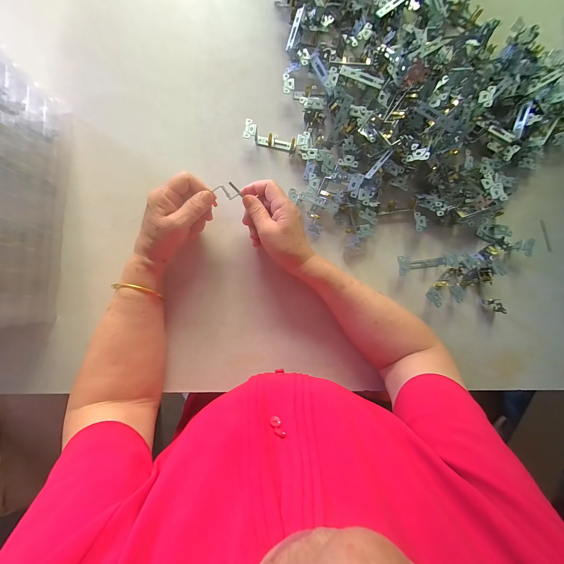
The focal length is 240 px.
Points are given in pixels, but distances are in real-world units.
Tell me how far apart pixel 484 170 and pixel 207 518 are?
0.594 m

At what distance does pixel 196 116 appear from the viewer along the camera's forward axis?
1.311ft

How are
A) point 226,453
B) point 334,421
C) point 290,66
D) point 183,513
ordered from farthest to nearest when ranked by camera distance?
point 290,66, point 334,421, point 226,453, point 183,513

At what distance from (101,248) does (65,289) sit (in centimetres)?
8.4

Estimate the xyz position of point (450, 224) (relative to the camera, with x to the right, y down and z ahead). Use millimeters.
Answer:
(301, -103, 424)

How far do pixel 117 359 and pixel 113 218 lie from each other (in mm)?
222

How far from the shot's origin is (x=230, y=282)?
388 millimetres

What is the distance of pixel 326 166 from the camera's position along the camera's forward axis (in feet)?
1.266

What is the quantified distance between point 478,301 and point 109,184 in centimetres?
64.7

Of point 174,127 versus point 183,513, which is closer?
point 183,513

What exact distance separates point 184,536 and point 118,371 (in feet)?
0.665

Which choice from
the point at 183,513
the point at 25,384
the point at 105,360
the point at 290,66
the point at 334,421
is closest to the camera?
the point at 183,513

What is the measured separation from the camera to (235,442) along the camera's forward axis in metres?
0.232

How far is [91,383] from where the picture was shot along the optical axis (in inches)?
11.54

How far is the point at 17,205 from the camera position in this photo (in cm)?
30.9

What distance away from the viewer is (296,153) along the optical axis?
41.1cm

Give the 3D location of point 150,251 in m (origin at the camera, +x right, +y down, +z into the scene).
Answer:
(-0.175, -0.040, 0.316)

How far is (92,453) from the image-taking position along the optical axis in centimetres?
23.6

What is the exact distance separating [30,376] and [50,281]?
0.145m

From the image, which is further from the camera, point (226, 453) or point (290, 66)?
point (290, 66)

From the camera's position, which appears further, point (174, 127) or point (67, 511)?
point (174, 127)

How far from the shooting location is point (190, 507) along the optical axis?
7.46 inches

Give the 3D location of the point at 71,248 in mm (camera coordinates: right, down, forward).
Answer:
(-331, -53, 373)
